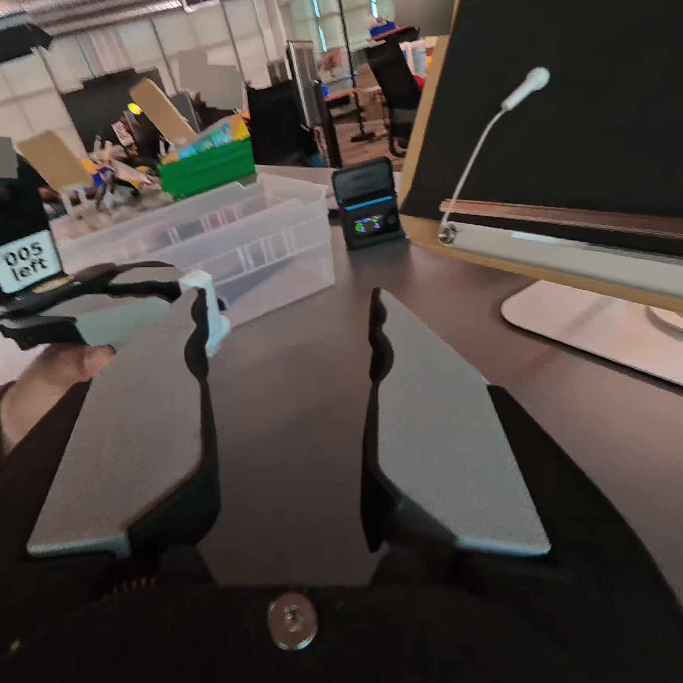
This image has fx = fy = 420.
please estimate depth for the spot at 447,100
Approximately 28.5 cm
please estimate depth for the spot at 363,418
Approximately 27.7 cm
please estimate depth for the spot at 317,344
Approximately 36.3 cm
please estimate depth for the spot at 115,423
Approximately 7.6 cm
